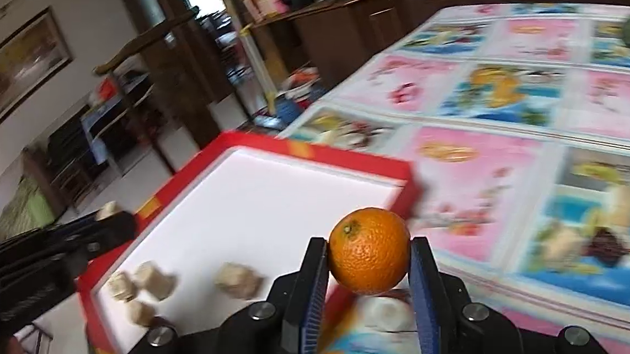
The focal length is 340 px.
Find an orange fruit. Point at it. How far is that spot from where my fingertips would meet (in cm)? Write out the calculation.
Where the fingertips would meet: pixel (368, 256), depth ≈ 12.9 cm
Orange fruit: pixel (370, 241), depth ≈ 11.0 cm
Forward = object depth - fingertip depth = 11.0 - 12.9 = -1.9 cm
Right of the fingertips ≈ 0.1 cm
Down from the fingertips ≈ -1.1 cm
Straight-line distance = √(forward² + right² + down²) = √((-1.9)² + 0.1² + (-1.1)²) = 2.2 cm
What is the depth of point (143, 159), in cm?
311.0
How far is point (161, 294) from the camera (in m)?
0.232
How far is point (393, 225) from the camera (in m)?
0.116
